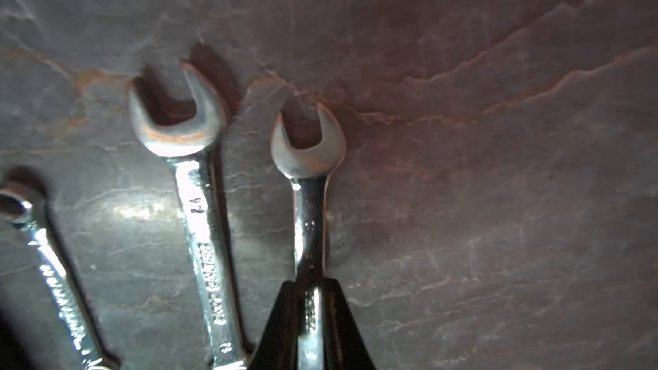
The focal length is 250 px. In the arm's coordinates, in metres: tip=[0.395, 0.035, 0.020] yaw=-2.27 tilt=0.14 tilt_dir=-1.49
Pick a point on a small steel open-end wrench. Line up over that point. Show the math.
Small steel open-end wrench: pixel (310, 205)
Where the gripper would land: (310, 296)
Error right in the picture: about 0.001 m
Error up in the picture: about 0.035 m
Picture right, in the arm's axes = (cos(yaw), sin(yaw)) = (cos(-2.27), sin(-2.27)) = (-0.644, -0.765)
Picture up, in the arm's axes = (-sin(yaw), cos(yaw)) = (0.765, -0.644)
Move = error right * picture right + error up * picture up = 0.001 * (-0.644, -0.765) + 0.035 * (0.765, -0.644) = (0.026, -0.023) m
Goal = tip + move = (0.395, 0.035) + (0.026, -0.023) = (0.421, 0.012) m
Distance to move = sqrt(0.026^2 + (-0.023)^2) = 0.035 m
Lined up before the move (within 0.02 m)? 0.035 >= 0.02, so no
